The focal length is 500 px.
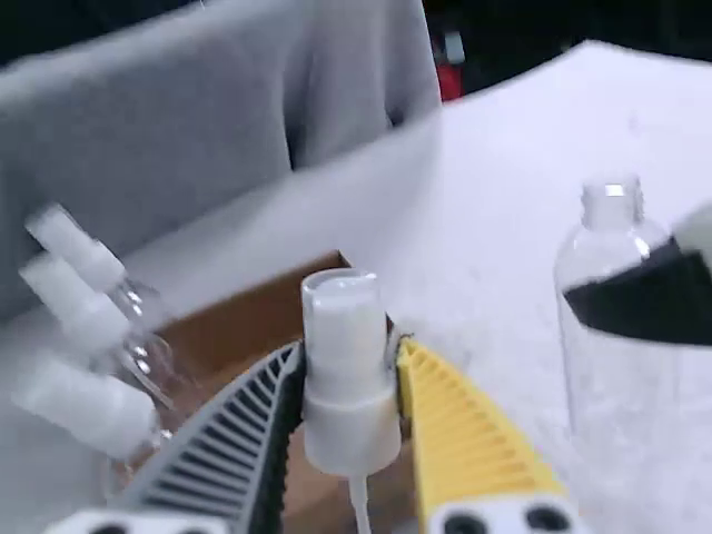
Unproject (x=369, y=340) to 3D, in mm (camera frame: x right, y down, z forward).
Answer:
(3, 16, 113)

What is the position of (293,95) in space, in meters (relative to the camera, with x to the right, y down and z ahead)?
(-0.062, -0.171, 0.491)

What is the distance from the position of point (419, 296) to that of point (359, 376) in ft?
0.812

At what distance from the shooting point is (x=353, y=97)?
0.522 m

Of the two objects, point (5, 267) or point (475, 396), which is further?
point (5, 267)

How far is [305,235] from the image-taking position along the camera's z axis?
45.6 centimetres

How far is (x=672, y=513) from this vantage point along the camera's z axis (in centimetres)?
22.2

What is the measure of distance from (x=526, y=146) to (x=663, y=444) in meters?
0.317

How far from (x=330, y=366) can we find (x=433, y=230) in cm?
31.1

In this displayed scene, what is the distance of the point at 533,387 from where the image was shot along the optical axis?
0.923ft

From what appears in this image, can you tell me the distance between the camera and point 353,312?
11.0 centimetres

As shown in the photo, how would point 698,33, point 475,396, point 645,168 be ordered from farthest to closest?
1. point 698,33
2. point 645,168
3. point 475,396

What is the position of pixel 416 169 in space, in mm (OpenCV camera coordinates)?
(59, -100, 501)

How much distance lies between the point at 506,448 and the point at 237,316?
0.277 m

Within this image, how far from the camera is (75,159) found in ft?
1.321

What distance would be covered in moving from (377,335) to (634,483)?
0.191 meters

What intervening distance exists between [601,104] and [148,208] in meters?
0.459

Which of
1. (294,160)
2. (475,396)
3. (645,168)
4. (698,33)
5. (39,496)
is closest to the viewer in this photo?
(475,396)

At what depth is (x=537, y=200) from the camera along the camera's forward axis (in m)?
0.409

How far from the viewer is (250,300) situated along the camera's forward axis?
13.44 inches

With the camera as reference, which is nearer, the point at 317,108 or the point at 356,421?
the point at 356,421

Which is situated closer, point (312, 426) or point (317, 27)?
point (312, 426)

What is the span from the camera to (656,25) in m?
1.507
